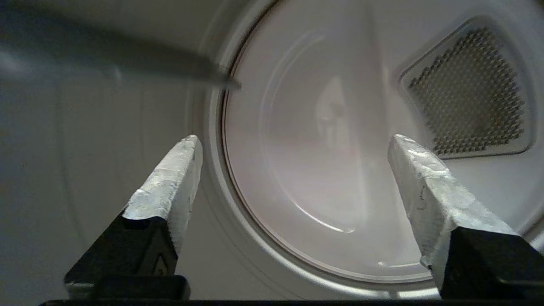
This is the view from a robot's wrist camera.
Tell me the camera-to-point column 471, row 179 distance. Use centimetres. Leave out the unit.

44.6

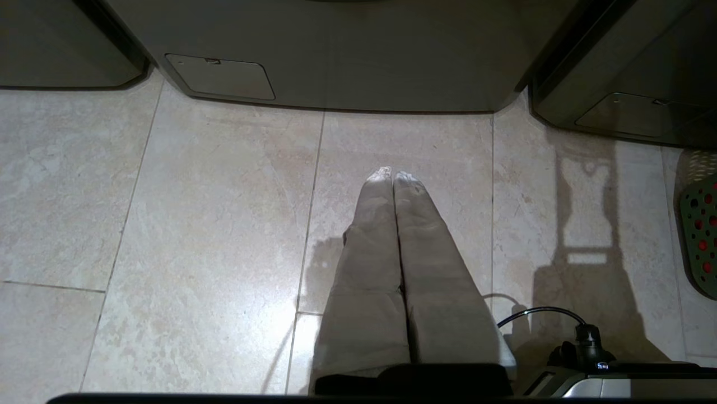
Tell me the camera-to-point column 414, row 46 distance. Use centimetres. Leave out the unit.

52.7

